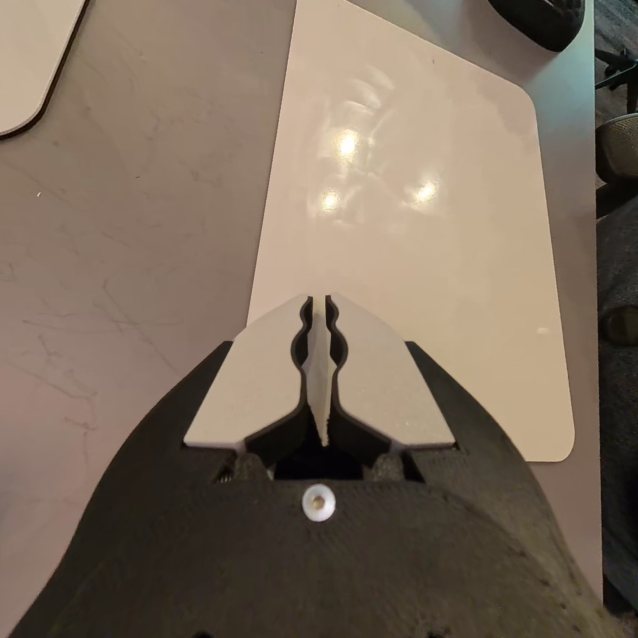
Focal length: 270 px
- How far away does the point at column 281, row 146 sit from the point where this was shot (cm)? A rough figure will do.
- 17 cm, roughly.
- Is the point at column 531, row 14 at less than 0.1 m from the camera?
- No.
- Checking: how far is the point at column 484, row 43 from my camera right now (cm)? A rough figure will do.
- Around 25 cm.
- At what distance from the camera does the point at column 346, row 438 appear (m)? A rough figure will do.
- 0.07 m or so.
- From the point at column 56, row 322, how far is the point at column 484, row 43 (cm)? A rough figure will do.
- Estimated: 40 cm.
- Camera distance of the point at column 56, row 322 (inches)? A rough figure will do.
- Maybe 5 in.
